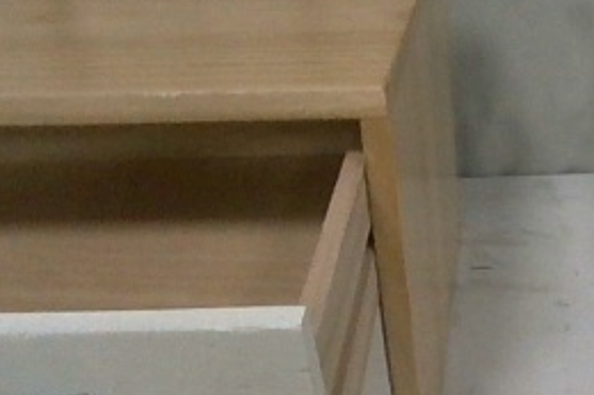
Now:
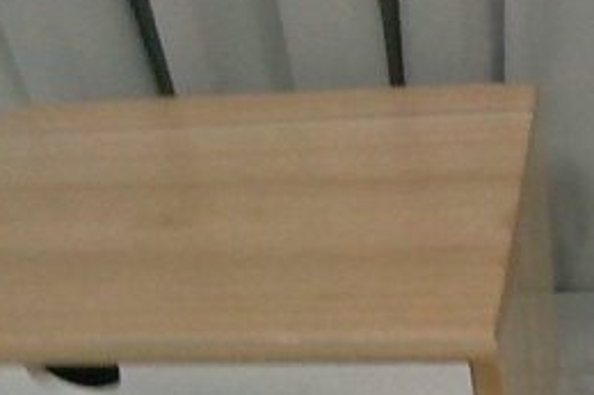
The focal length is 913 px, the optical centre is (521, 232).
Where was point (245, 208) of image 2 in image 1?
[128, 13]
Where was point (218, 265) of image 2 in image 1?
[95, 48]
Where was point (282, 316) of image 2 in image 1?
[161, 78]
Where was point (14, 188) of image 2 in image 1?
out of view
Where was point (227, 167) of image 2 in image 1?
out of view
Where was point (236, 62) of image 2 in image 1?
out of view
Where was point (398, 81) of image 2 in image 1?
out of view
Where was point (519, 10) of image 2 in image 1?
out of view
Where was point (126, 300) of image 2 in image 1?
out of view
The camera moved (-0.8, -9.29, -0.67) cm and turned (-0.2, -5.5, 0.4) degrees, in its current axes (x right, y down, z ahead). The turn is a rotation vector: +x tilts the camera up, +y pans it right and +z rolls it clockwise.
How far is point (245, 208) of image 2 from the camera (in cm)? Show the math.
Same point in image 1: (128, 13)
Lens distortion: small
Corrected for the turn = (128, 13) rotated by (0.2, 5.5, -0.4) degrees = (226, 20)
Shift in y = 20 - 208 = -188 px
Pixels from centre = 20 - 232 = -212 px
Depth = (focal length * move down - pixels from centre * move ahead) / shift = (913 * (-9.29) - (-212) * (-0.67)) / (-188) = (-8481.77 - 142.04) / (-188) = -8623.81 / (-188) = 45.9 cm
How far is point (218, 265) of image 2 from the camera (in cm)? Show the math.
Same point in image 1: (95, 48)
Lens distortion: small
Corrected for the turn = (95, 48) rotated by (0.2, 5.5, -0.4) degrees = (196, 54)
Shift in y = 54 - 265 = -211 px
Pixels from centre = 54 - 232 = -178 px
Depth = (focal length * move down - pixels from centre * move ahead) / shift = (913 * (-9.29) - (-178) * (-0.67)) / (-211) = (-8481.77 - 119.26) / (-211) = -8601.03 / (-211) = 40.8 cm
